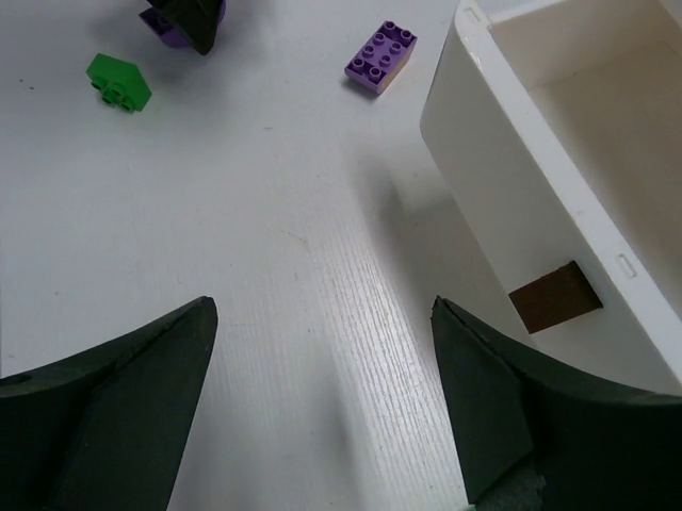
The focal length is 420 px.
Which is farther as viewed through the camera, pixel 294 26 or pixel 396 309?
pixel 294 26

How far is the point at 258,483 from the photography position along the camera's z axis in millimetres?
251

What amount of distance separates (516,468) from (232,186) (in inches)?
10.87

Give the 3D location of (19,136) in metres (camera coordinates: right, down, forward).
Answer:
(-0.248, -0.096, 0.318)

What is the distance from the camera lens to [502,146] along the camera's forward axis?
6.89 inches

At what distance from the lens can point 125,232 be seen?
0.297m

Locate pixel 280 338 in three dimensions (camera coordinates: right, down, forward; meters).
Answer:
(-0.040, 0.051, 0.279)

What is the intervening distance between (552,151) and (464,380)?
10.0 cm

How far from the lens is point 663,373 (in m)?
0.139

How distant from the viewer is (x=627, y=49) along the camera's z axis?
0.759 ft

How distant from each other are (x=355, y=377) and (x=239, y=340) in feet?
0.265

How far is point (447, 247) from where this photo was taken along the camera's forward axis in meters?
0.305

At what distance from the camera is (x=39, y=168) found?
1.017ft

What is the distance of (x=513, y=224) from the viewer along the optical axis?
7.43 inches

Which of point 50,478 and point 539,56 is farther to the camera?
point 539,56

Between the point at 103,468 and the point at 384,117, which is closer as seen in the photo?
the point at 103,468

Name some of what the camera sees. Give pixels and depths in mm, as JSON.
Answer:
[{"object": "green brick", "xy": [118, 82], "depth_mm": 302}, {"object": "purple brick", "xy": [380, 56], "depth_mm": 331}]

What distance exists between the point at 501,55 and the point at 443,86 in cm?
3.3
